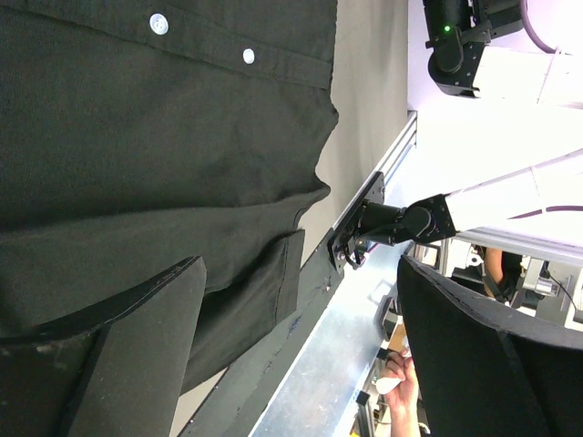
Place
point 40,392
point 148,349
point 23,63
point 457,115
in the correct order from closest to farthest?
point 40,392, point 148,349, point 23,63, point 457,115

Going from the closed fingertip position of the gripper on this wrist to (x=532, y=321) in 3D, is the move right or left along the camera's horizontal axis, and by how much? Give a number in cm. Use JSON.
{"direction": "right", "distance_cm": 5.3}

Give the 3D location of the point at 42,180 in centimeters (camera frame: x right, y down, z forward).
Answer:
(-13.4, -2.0, 18.6)

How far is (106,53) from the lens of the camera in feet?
0.653

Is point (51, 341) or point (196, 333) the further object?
point (196, 333)

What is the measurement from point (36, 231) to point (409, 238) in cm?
45.0

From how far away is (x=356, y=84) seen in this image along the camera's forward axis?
1.603 ft

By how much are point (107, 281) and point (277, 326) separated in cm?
24.9

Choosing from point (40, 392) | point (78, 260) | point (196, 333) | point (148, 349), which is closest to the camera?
point (40, 392)

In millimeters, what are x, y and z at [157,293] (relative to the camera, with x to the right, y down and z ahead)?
(-40, 21, 101)

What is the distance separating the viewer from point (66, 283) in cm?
20.5

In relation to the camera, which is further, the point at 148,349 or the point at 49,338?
the point at 148,349

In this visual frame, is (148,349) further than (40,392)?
Yes

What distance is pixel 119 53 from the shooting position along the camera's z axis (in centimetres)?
20.6

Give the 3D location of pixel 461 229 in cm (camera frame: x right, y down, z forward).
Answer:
(22.8, 1.5, 48.8)

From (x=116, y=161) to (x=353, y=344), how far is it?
62.8 centimetres

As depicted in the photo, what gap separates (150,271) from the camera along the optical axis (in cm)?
26.0

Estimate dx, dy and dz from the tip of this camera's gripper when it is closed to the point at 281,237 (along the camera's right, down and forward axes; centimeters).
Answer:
(-1.7, 0.1, 25.7)

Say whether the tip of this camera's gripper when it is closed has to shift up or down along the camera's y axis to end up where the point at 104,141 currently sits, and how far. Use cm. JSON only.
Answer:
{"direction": "up", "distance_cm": 6.5}

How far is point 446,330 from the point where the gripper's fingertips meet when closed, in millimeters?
68

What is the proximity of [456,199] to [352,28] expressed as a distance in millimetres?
265

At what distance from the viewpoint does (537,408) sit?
6.0 centimetres

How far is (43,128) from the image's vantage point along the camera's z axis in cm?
18.1

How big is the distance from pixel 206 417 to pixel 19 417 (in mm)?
348

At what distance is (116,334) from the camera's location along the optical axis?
3.11 inches

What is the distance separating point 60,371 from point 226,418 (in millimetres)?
380

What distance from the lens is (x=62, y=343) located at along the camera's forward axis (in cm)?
6.2
